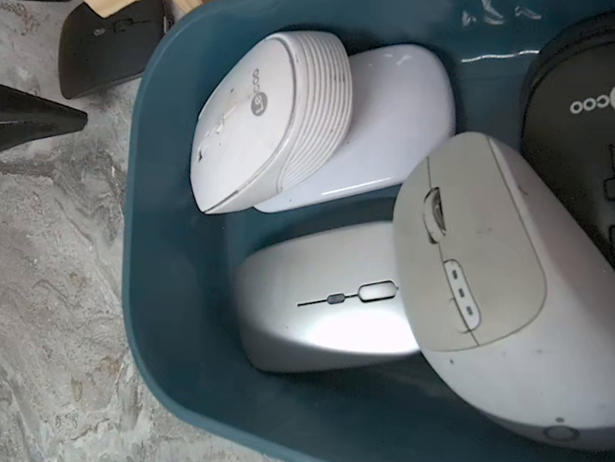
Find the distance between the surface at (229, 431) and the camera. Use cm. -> 20.7
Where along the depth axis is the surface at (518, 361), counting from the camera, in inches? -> 6.4
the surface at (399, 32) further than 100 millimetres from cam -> Yes.
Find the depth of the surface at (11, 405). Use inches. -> 16.6
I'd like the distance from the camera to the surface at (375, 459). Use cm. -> 18.1
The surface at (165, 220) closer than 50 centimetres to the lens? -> Yes.
